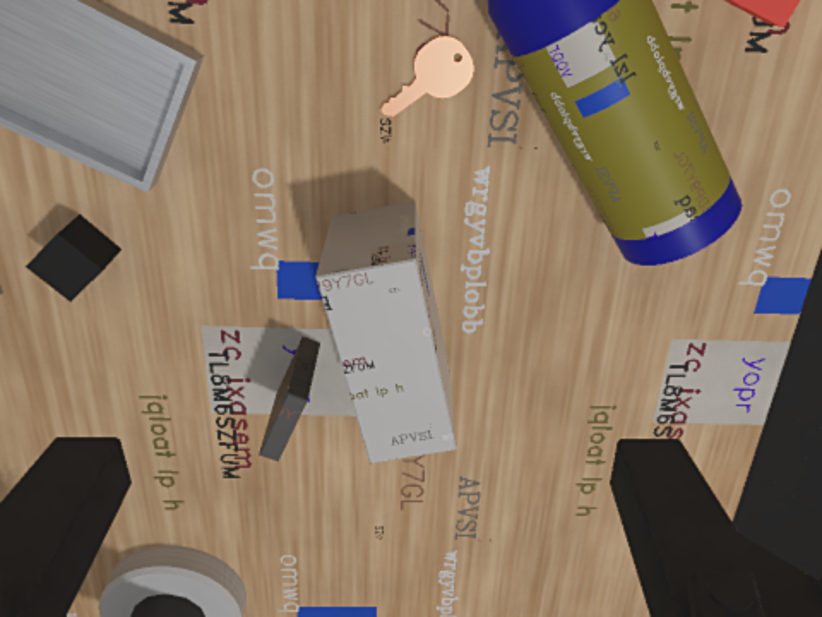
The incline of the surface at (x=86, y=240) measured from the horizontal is 90 deg.
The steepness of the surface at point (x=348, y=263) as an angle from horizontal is 89 deg.
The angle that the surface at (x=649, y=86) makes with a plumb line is 69 deg.
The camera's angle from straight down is 28 deg.
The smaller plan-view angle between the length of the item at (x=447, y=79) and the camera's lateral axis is 36 deg.
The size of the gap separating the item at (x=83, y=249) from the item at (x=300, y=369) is 100 mm.
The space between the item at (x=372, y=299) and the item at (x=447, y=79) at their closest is 43 mm.
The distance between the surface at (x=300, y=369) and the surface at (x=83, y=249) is 116 mm.
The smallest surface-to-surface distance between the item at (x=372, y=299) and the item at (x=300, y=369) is 24 mm.
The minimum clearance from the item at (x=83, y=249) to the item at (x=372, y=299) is 108 mm.
